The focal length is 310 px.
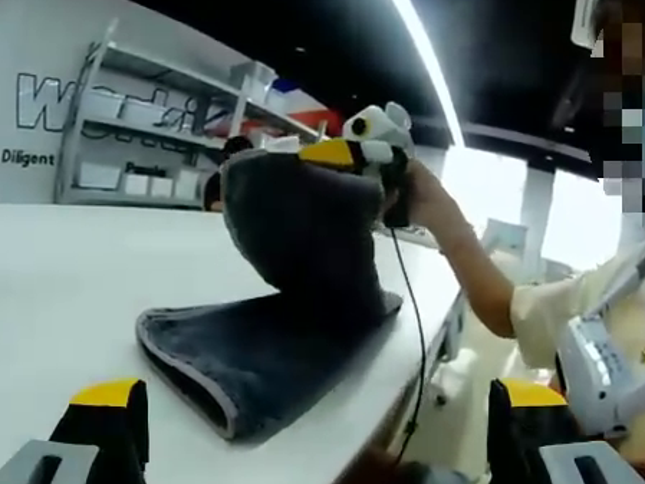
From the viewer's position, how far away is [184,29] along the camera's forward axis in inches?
95.12

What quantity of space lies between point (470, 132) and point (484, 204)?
1.476 meters

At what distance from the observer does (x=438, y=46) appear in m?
2.846

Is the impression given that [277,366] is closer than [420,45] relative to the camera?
Yes

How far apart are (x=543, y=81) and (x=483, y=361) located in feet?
10.797

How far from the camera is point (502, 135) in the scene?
4.562 metres

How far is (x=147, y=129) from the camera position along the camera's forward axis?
6.745ft

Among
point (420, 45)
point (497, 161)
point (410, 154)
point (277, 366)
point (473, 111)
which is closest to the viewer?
point (277, 366)

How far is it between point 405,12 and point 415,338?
251.6cm

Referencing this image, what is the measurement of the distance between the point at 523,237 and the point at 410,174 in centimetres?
593.4

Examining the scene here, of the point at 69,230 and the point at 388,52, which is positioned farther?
the point at 388,52

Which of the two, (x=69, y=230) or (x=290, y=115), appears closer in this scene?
(x=69, y=230)

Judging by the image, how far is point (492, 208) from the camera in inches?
213.86

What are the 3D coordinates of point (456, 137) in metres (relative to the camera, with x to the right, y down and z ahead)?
(2.416, -1.903, 4.907)

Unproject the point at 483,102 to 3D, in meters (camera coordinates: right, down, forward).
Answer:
(2.504, -2.177, 3.904)

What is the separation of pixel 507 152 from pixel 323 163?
21.122ft

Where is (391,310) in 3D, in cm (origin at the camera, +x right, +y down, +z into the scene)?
(10.5, 10.4, 44.8)

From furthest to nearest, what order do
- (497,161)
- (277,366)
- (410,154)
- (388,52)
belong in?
1. (497,161)
2. (388,52)
3. (410,154)
4. (277,366)

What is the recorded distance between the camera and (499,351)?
247.5 centimetres

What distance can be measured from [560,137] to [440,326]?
5427 millimetres

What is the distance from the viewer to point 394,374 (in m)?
0.291

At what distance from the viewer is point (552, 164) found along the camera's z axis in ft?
15.338

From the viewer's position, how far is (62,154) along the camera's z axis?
1760 millimetres
